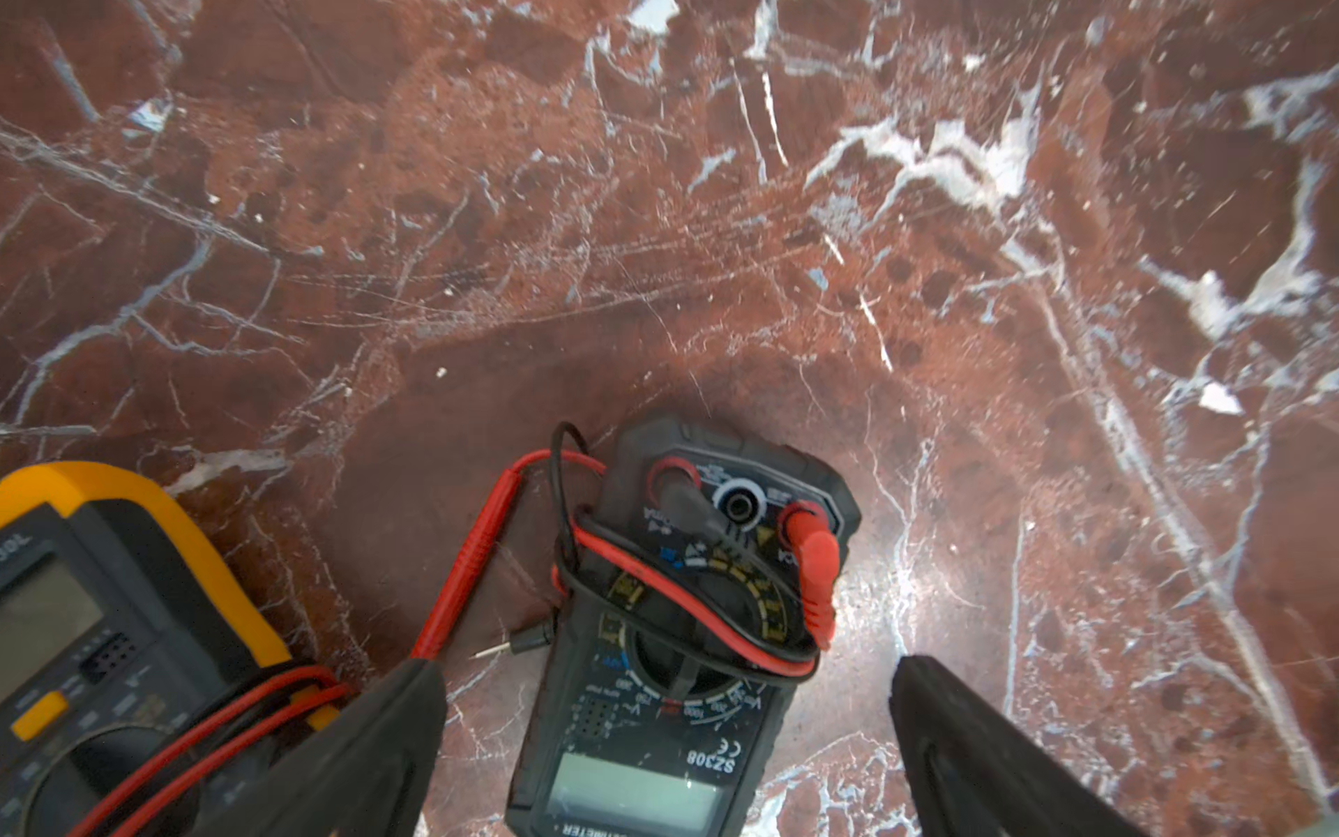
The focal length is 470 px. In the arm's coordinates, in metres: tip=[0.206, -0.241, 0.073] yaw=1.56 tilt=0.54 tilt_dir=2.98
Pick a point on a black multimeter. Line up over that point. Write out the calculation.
Black multimeter: at (638, 725)
Going straight down, the gripper lands at: (660, 644)
Offset right in the picture: about -0.006 m
Offset up in the picture: about -0.024 m
Picture right, in the arm's axes = (cos(yaw), sin(yaw)) = (cos(1.56), sin(1.56)) = (0.011, 1.000)
Picture up, in the arm's axes = (-sin(yaw), cos(yaw)) = (-1.000, 0.011)
Move = offset right * picture right + offset up * picture up = -0.006 * (0.011, 1.000) + (-0.024) * (-1.000, 0.011) = (0.024, -0.006) m
Goal = tip + move = (0.206, -0.241) + (0.024, -0.006) = (0.230, -0.247) m
Length of the move = sqrt(0.024^2 + (-0.006)^2) = 0.025 m
Already lined up (within 0.02 m)? 0.025 >= 0.02, so no
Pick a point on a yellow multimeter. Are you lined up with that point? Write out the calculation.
Yellow multimeter: at (109, 616)
Going straight down, the gripper lands at: (660, 644)
Offset right in the picture: about -0.138 m
Offset up in the picture: about 0.006 m
Picture right, in the arm's axes = (cos(yaw), sin(yaw)) = (cos(1.56), sin(1.56)) = (0.011, 1.000)
Picture up, in the arm's axes = (-sin(yaw), cos(yaw)) = (-1.000, 0.011)
Move = offset right * picture right + offset up * picture up = -0.138 * (0.011, 1.000) + 0.006 * (-1.000, 0.011) = (-0.008, -0.138) m
Goal = tip + move = (0.206, -0.241) + (-0.008, -0.138) = (0.198, -0.379) m
Length of the move = sqrt((-0.008)^2 + (-0.138)^2) = 0.138 m
Lined up (within 0.02 m)? 0.138 >= 0.02, so no
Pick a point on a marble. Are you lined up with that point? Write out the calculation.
Marble: at (724, 217)
Going straight down, the gripper lands at: (660, 644)
Offset right in the picture: about 0.027 m
Offset up in the picture: about 0.120 m
Picture right, in the arm's axes = (cos(yaw), sin(yaw)) = (cos(1.56), sin(1.56)) = (0.011, 1.000)
Picture up, in the arm's axes = (-sin(yaw), cos(yaw)) = (-1.000, 0.011)
Move = offset right * picture right + offset up * picture up = 0.027 * (0.011, 1.000) + 0.120 * (-1.000, 0.011) = (-0.120, 0.028) m
Goal = tip + move = (0.206, -0.241) + (-0.120, 0.028) = (0.086, -0.213) m
Length of the move = sqrt((-0.120)^2 + 0.028^2) = 0.123 m
Lined up (within 0.02 m)? 0.123 >= 0.02, so no
